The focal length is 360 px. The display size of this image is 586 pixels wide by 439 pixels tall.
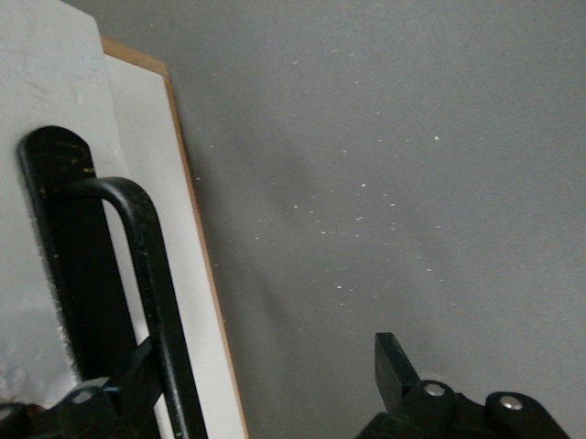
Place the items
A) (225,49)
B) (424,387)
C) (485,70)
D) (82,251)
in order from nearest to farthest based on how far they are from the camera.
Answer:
(424,387) → (82,251) → (485,70) → (225,49)

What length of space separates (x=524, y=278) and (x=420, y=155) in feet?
0.38

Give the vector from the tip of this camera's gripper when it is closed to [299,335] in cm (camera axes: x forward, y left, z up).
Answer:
(13.5, -1.4, -3.2)

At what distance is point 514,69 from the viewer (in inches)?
9.04

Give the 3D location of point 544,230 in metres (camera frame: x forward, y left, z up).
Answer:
(0.243, -0.172, -0.005)

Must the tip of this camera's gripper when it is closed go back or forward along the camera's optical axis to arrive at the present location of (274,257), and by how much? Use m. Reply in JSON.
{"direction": "forward", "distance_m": 0.127}

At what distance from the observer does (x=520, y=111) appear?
23.3 cm

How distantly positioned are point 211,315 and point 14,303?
0.18 m

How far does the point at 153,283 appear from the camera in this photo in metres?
0.12

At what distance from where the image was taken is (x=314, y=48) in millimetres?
254

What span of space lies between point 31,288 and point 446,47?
0.27 m

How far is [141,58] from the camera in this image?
0.25m

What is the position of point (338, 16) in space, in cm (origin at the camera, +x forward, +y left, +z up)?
(24.7, -3.0, 14.6)

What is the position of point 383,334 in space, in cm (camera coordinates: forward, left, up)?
(14.7, -3.6, -4.6)

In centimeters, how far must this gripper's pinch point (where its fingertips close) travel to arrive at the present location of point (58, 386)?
8.5

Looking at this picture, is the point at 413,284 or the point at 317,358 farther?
the point at 317,358

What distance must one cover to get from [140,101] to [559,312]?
1.072 ft

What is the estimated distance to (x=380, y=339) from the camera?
0.469ft

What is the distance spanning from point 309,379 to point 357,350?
5.1 centimetres

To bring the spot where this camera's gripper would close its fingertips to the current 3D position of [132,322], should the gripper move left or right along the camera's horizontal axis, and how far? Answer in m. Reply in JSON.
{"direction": "left", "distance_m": 0.062}

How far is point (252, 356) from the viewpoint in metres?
0.31

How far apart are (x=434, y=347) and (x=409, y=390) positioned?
186mm

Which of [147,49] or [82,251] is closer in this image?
[82,251]

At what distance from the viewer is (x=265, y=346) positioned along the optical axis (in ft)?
1.01

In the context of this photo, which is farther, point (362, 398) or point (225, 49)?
point (362, 398)

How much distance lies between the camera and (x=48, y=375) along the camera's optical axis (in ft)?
0.42

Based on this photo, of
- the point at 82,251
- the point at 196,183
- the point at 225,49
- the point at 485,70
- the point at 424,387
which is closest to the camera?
the point at 424,387
